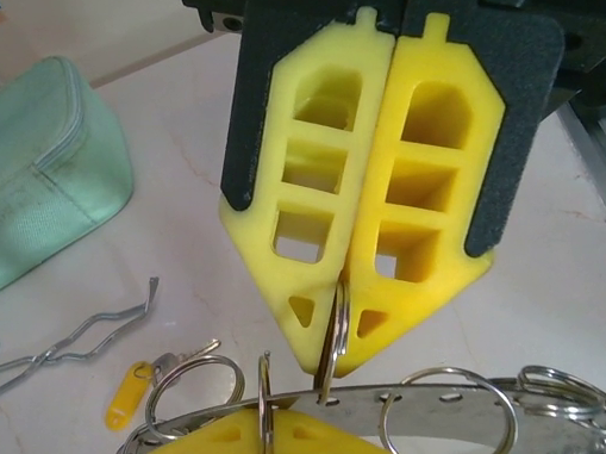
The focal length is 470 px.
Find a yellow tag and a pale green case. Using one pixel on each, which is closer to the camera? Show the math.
Yellow tag: pixel (135, 383), depth: about 32.0 cm
Pale green case: pixel (20, 176), depth: about 40.3 cm
Comparison: 32.0 < 40.3
Answer: yellow tag
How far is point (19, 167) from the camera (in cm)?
40.4
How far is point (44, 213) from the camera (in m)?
0.428
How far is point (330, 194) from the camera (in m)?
0.082
